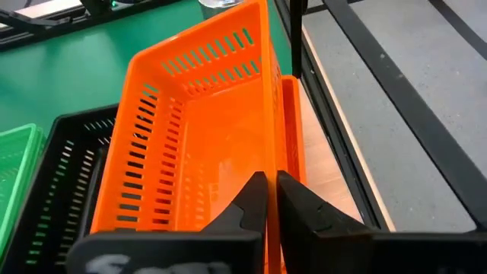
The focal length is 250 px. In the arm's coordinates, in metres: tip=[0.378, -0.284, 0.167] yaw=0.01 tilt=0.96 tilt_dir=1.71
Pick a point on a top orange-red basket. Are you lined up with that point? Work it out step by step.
Top orange-red basket: pixel (198, 144)
Going straight down, the gripper lands at: (268, 181)
Gap right in the picture ~ -0.057 m
Gap up in the picture ~ 0.061 m
Picture right, in the arm's axes = (cos(yaw), sin(yaw)) = (cos(0.01), sin(0.01)) = (1.000, 0.010)
Picture up, in the arm's axes = (-sin(yaw), cos(yaw)) = (-0.010, 1.000)
Move = gap right * picture right + gap up * picture up = -0.057 * (1.000, 0.010) + 0.061 * (-0.010, 1.000) = (-0.058, 0.060) m
Goal = tip + move = (0.378, -0.284) + (-0.058, 0.060) = (0.320, -0.224) m
Distance to move = sqrt((-0.058)**2 + 0.060**2) = 0.083 m
Lined up (within 0.02 m)? 0.083 >= 0.02, so no
